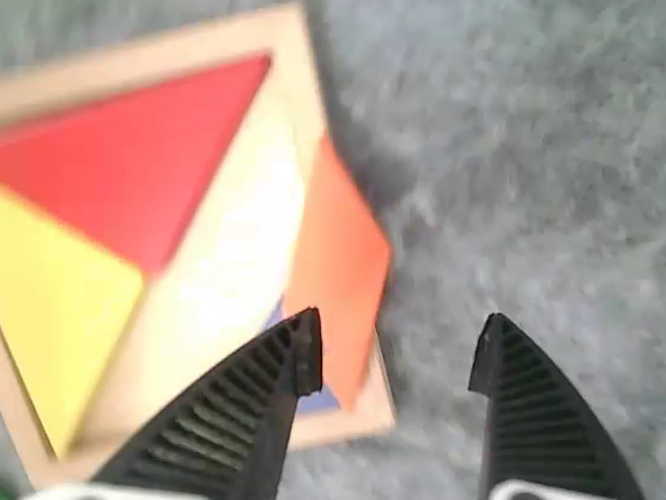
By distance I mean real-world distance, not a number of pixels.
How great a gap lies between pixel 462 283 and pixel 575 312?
0.033 metres

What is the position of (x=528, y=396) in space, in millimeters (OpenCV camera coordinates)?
(35, 26, 97)

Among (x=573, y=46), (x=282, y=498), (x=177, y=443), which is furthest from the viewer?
(x=282, y=498)

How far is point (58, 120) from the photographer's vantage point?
160 millimetres

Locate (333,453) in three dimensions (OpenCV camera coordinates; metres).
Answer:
(0.000, 0.067, 0.182)

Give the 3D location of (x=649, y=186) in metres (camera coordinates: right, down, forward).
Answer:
(0.086, -0.017, 0.147)

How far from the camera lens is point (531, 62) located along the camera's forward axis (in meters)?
0.145

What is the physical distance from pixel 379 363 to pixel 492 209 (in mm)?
57

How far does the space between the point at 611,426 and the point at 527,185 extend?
3.11 inches

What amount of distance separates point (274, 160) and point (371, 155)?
0.028 meters

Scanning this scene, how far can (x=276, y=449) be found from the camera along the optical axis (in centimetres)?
10.1

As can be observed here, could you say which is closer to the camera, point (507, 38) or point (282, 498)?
point (507, 38)

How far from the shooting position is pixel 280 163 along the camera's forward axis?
0.523ft

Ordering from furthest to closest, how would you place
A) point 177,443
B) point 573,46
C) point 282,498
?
1. point 282,498
2. point 573,46
3. point 177,443

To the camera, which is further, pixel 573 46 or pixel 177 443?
pixel 573 46

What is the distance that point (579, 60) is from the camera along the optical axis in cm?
14.2

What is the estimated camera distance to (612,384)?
0.533ft

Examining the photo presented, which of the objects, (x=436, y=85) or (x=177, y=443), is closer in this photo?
(x=177, y=443)

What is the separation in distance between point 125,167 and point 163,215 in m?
0.017

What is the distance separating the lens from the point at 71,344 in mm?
173

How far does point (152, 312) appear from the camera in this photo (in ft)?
0.577

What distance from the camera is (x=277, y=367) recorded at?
107 millimetres
